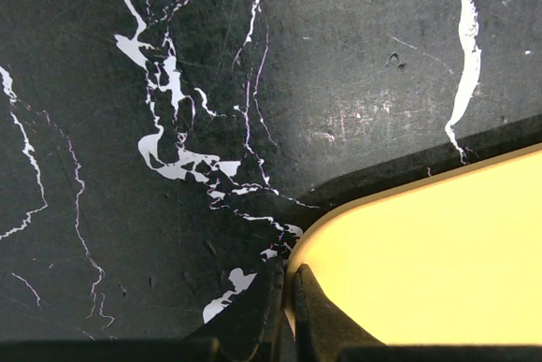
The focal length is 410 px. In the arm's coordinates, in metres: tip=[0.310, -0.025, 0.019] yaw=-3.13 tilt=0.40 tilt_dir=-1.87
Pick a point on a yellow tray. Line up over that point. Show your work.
Yellow tray: pixel (528, 250)
Where the gripper would land: (287, 266)
Error right in the image ≈ 0.097 m
Error up in the image ≈ 0.001 m
Image right, in the arm's axes = (cos(yaw), sin(yaw)) = (cos(-3.13), sin(-3.13)) = (-1.000, -0.012)
Image up, in the arm's axes = (-sin(yaw), cos(yaw)) = (0.012, -1.000)
Move = error right × image right + error up × image up = 0.097 × (-1.000, -0.012) + 0.001 × (0.012, -1.000) = (-0.097, -0.002) m
Goal = tip + move = (0.310, -0.025) + (-0.097, -0.002) = (0.213, -0.027) m
Distance to move = √((-0.097)² + (-0.002)²) = 0.097 m
Lined up to begin with (within 0.02 m)? 0.097 ≥ 0.02, so no
